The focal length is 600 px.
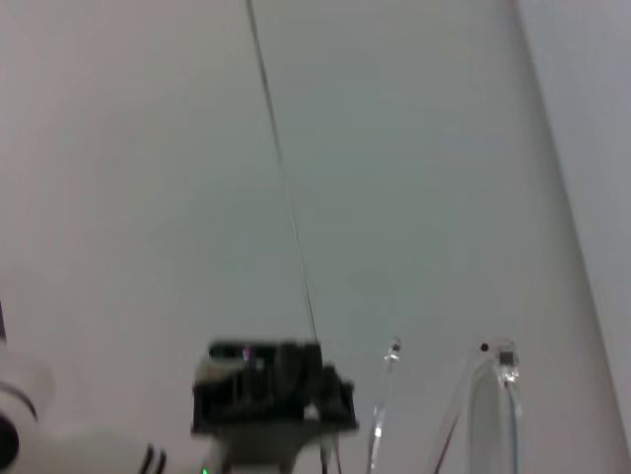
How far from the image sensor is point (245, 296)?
751 mm

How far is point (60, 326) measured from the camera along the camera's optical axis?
0.739 m

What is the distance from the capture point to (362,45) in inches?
30.57

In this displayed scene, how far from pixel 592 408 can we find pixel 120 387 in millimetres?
590

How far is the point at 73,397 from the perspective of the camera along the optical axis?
0.733 m

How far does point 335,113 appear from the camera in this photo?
77.0 cm

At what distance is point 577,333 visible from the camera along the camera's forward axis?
0.770 metres

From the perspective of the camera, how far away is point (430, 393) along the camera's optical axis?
759mm

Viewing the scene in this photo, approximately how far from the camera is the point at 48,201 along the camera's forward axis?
0.748 meters

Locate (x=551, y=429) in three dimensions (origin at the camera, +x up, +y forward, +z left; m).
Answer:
(-0.241, 0.762, -0.290)

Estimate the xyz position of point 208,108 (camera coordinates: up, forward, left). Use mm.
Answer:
(166, 763, 145)

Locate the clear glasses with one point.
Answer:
(491, 401)

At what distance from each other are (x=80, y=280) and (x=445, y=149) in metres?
0.489

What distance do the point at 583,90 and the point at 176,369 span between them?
1.872ft

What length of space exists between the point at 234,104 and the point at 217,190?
0.112 meters
